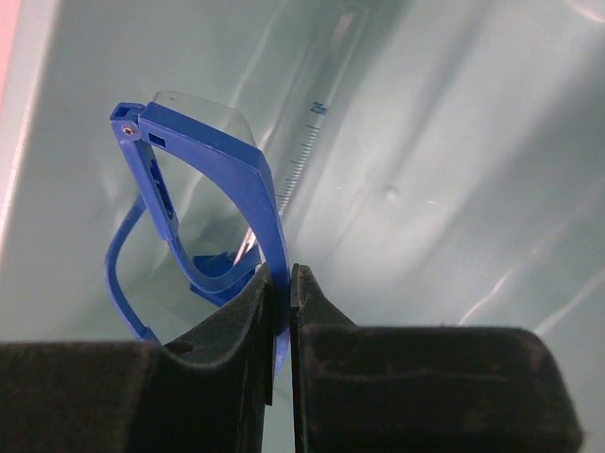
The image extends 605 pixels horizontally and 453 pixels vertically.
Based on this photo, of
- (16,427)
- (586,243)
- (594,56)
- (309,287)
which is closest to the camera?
(16,427)

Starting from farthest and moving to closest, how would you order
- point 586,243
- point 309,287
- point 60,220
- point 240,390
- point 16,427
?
point 586,243, point 60,220, point 309,287, point 240,390, point 16,427

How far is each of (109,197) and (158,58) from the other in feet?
0.179

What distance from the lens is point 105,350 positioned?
0.034 metres

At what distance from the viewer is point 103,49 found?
0.368ft

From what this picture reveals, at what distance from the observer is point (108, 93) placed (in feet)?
0.404

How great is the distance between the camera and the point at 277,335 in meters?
0.131

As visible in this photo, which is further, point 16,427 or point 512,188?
point 512,188

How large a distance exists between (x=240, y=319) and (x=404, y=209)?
152 millimetres

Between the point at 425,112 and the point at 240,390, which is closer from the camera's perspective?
the point at 240,390

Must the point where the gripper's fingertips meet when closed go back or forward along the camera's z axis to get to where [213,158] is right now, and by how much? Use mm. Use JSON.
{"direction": "back", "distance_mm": 47}

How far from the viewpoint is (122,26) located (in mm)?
113

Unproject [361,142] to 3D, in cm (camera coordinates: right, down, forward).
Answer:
(3.2, -4.5, 21.9)

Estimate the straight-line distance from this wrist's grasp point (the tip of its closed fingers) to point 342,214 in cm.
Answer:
9.4

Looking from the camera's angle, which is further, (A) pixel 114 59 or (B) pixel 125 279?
(B) pixel 125 279

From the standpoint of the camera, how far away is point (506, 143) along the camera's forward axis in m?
0.200

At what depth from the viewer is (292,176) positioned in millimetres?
235

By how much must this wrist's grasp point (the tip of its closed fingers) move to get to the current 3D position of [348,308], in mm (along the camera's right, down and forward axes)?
(34, 33, 105)

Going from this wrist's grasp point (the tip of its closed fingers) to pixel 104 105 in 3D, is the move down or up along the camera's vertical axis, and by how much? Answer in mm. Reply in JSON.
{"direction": "up", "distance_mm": 55}

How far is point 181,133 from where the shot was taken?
9.9 centimetres

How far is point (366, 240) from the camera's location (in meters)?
0.236

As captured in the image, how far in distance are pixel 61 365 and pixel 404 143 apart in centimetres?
20.2

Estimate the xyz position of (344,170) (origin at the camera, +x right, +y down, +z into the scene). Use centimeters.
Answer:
(2.3, -3.1, 22.7)

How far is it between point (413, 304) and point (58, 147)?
0.197 m

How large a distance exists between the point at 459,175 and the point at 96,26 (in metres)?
0.173

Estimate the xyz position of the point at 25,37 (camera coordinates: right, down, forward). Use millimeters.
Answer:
(-67, -46, 99)

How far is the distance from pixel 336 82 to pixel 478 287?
5.37 inches
